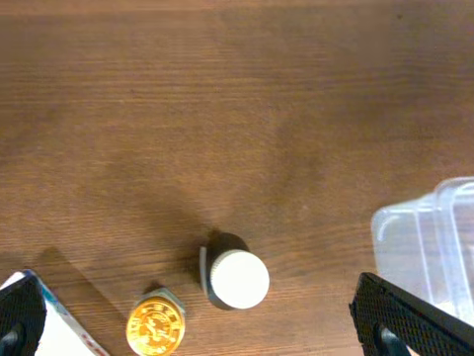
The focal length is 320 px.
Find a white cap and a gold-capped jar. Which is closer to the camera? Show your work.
White cap: at (241, 280), depth ≈ 17.4 cm
Gold-capped jar: at (155, 327), depth ≈ 22.0 cm
Depths: 17.4 < 22.0
Closer to the camera: white cap
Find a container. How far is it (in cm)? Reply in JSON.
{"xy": [444, 233], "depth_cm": 19.8}
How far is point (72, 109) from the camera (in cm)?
30.4
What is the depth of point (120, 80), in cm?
31.3
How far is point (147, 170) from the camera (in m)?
0.296
